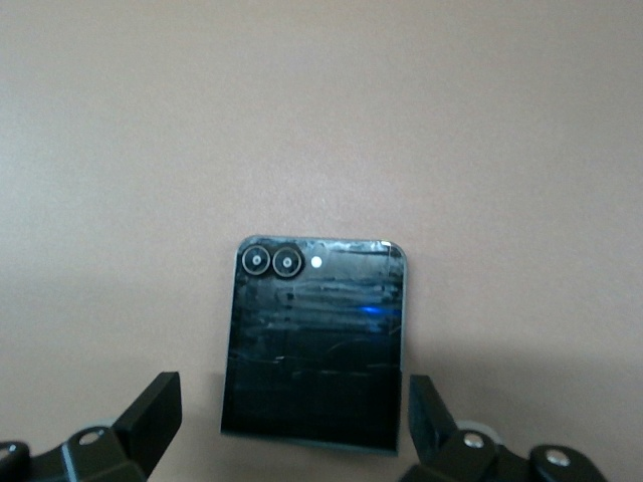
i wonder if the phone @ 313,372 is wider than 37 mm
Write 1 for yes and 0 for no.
1
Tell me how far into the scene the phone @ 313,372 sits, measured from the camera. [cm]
Approximately 16.1 cm.
